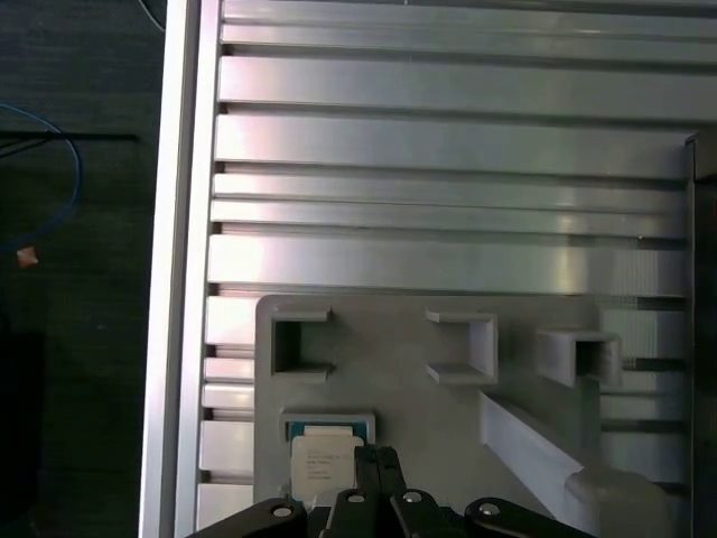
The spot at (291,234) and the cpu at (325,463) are 14.2cm apart.
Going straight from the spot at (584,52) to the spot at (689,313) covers 18.3cm.
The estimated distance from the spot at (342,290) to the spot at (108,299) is 105.2cm.
